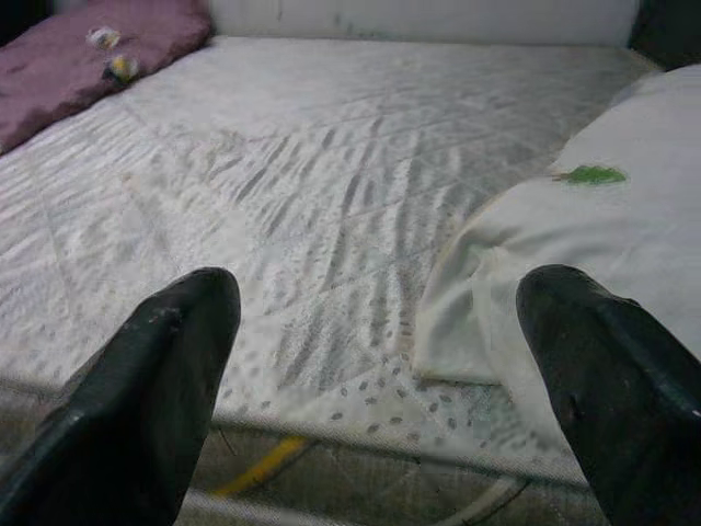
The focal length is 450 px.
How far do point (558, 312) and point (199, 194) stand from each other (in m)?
0.57

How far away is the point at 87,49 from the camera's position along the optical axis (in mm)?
1163

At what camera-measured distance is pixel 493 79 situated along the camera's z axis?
39.77 inches

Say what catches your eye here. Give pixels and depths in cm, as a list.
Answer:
- small green tag (590, 174): 33.6 cm

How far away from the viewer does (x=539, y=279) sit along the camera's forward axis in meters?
0.10

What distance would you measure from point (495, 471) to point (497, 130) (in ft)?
2.03

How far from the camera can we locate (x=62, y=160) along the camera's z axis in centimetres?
68.8

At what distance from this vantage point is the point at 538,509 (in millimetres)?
287

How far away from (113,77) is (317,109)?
1.594 ft

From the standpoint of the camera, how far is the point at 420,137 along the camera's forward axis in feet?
2.43

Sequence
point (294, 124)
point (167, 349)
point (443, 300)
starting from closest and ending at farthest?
1. point (167, 349)
2. point (443, 300)
3. point (294, 124)

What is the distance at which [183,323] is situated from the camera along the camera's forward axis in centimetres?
7.2

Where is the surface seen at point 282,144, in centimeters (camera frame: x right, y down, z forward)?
(-11.4, -19.5, 72.1)

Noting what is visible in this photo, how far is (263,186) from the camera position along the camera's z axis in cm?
60.3

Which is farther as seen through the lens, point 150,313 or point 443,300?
point 443,300

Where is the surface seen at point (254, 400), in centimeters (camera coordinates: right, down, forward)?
(-7.3, 10.2, 33.1)

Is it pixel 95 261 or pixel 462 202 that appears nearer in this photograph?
pixel 95 261

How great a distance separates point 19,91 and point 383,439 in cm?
102.7
